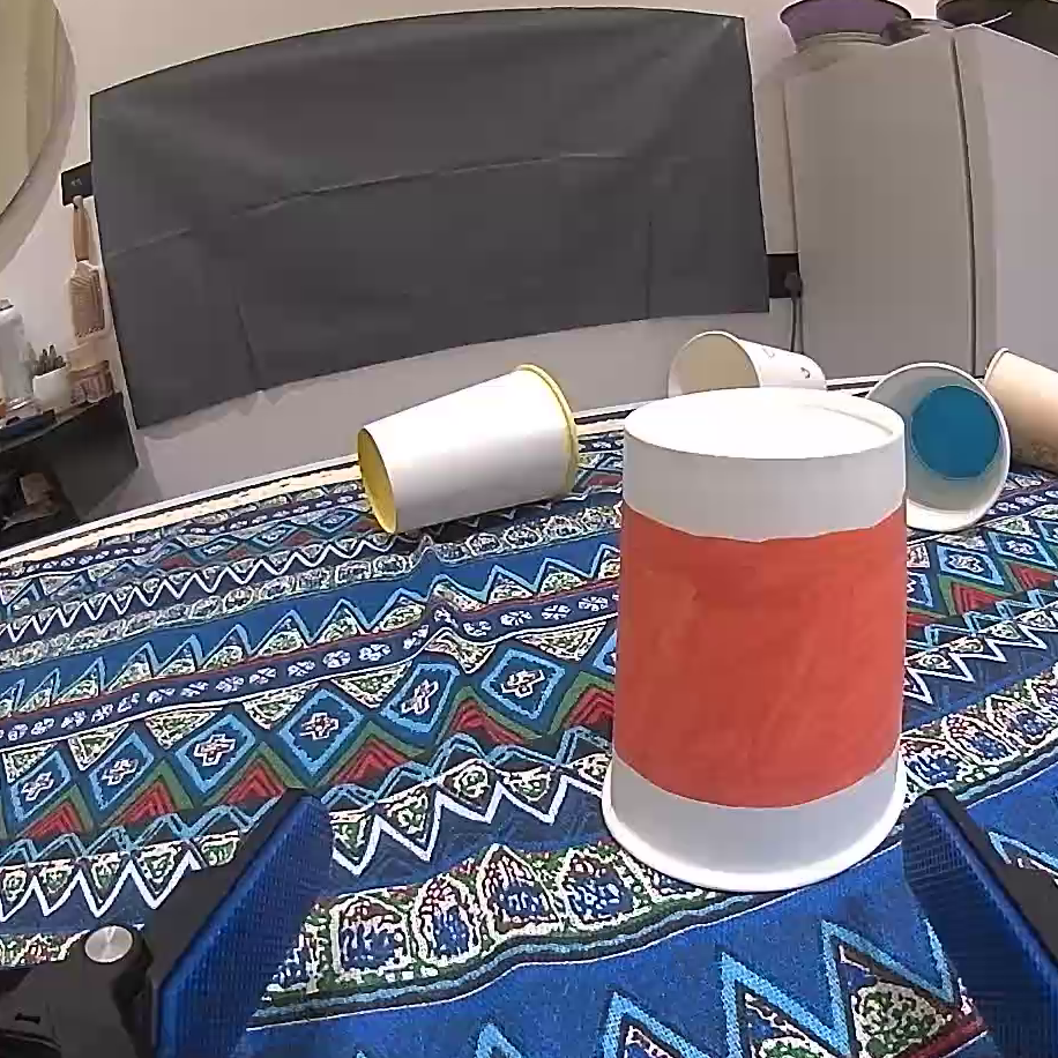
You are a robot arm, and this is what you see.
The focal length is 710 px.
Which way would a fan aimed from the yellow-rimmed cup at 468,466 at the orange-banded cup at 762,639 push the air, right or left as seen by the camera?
right
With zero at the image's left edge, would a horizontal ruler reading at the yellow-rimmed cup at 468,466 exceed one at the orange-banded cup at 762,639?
no
